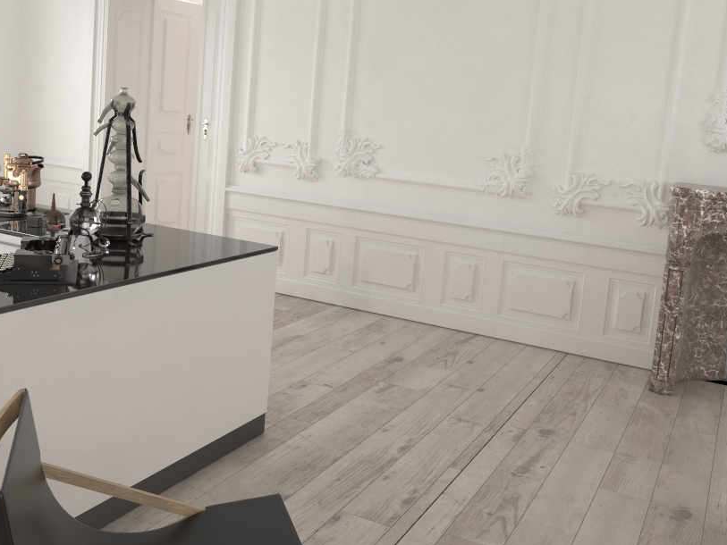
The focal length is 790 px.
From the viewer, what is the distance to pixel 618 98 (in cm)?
500

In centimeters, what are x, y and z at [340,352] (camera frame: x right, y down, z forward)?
(-14, 50, 504)

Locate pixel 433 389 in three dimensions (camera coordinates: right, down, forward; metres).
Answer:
(0.39, 0.66, 4.51)

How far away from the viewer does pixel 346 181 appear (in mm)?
5986

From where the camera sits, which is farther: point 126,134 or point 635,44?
point 635,44

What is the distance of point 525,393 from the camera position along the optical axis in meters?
4.56

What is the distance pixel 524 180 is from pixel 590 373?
4.39ft

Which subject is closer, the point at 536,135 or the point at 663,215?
the point at 663,215

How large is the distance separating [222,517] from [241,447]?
4.52ft

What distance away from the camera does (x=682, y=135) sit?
4859mm

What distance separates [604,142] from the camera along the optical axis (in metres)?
5.08

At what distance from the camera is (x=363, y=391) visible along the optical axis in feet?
14.4

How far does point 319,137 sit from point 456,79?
1188 millimetres

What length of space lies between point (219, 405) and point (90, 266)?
2.79 ft

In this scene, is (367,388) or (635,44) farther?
(635,44)

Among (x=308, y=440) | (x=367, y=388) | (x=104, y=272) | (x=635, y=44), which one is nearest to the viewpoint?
(x=104, y=272)

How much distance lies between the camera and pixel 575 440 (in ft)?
13.0

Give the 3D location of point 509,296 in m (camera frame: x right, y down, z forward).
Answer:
(1.02, 0.16, 5.52)

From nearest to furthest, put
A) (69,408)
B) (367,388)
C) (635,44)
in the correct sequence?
(69,408), (367,388), (635,44)

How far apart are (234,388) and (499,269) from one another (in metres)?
2.60

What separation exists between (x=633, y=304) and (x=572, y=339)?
475mm

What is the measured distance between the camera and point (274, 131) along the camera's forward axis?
20.4 feet

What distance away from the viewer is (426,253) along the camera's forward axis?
5.76 metres
